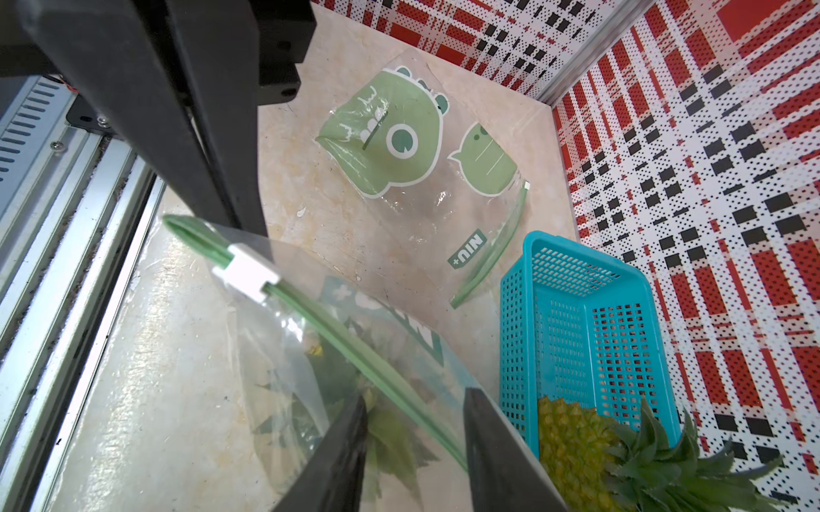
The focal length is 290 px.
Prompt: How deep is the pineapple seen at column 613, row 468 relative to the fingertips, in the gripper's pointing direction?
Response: It's 9.8cm.

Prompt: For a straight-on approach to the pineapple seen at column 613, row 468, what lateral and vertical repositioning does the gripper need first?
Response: You'd go 19.0cm to the right and 20.7cm down.

